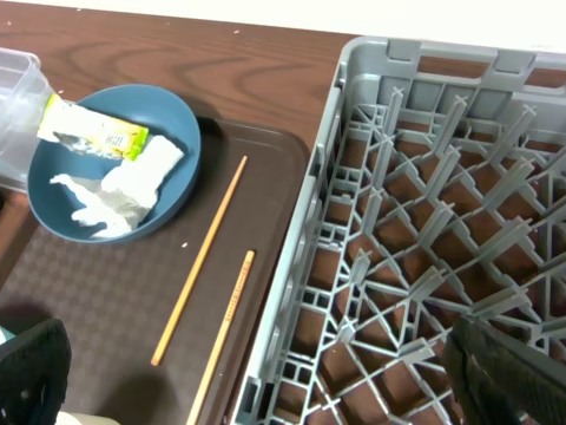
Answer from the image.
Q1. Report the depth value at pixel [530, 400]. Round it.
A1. roughly 7 cm

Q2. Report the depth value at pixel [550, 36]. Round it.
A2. roughly 45 cm

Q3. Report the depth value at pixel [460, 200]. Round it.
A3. roughly 40 cm

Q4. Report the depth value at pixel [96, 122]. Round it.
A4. roughly 43 cm

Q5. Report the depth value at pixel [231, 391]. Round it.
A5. roughly 34 cm

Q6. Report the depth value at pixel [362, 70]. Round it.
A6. roughly 40 cm

